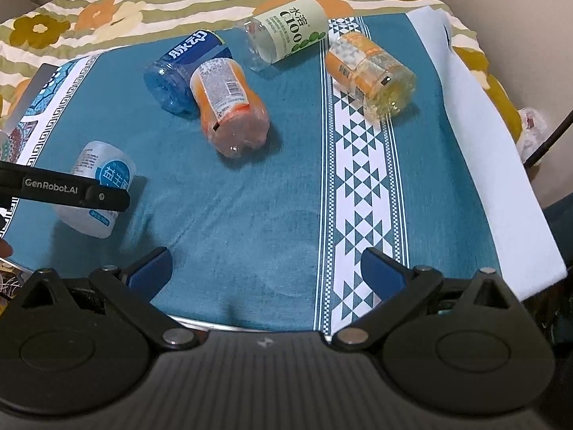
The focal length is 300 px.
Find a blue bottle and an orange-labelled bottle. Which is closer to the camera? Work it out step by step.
Blue bottle: at (168, 76), depth ≈ 27.1 cm
Orange-labelled bottle: at (234, 119), depth ≈ 23.0 cm
Compare the depths: 23.0 < 27.1
Answer: orange-labelled bottle
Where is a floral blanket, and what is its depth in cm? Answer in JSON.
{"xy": [84, 24], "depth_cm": 100.3}
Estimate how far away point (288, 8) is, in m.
0.300
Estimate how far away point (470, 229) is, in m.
0.196
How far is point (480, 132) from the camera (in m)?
0.185
